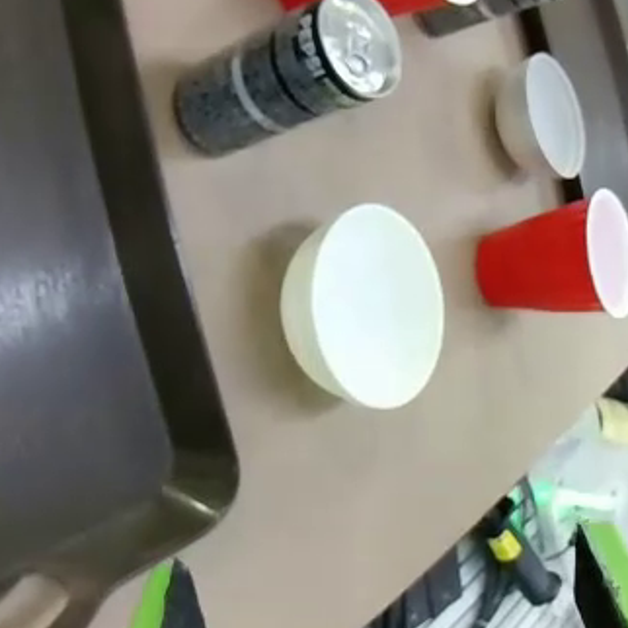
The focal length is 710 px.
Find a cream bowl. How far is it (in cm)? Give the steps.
Position in the image: (363, 305)
Endpoints: (361, 205), (361, 404)
Size in pixels = 404 − 205 = 199 px
Physical size ≈ 10.6 cm
Depth = focal length × physical size / size in pixels = 710 × 10.6 / 199 = 37.8 cm
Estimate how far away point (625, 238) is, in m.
0.546
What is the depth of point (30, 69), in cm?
28.7
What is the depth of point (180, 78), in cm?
35.4
